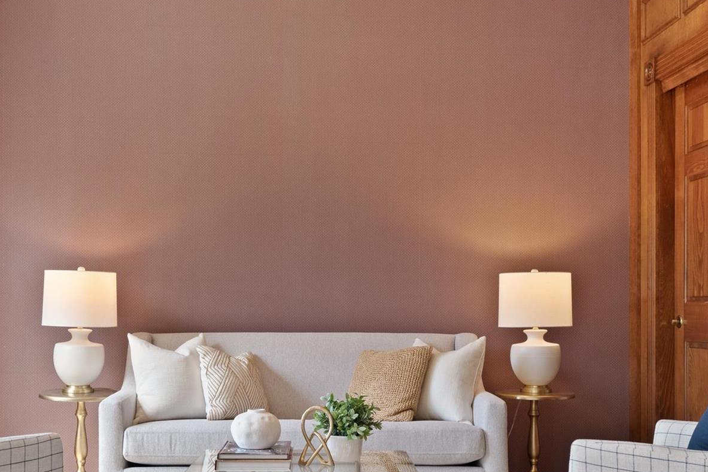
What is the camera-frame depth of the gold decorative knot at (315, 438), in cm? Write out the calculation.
Edges: (315, 405), (316, 464)
Physical size across the line of sight ≈ 22.3 cm
Apparent size = √((316 - 315)² + (464 - 405)²) = 59 px
Focal length ≈ 960 px
Distance from the camera = focal length · physical size / apparent size = 960 · 22.3 / 59 = 362.8 cm
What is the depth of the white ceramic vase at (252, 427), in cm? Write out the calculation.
Edges: (230, 429), (281, 429)
Physical size across the line of sight ≈ 19.5 cm
Apparent size = 281 - 230 = 51 px
Distance from the camera = focal length · physical size / apparent size = 960 · 19.5 / 51 = 367.1 cm
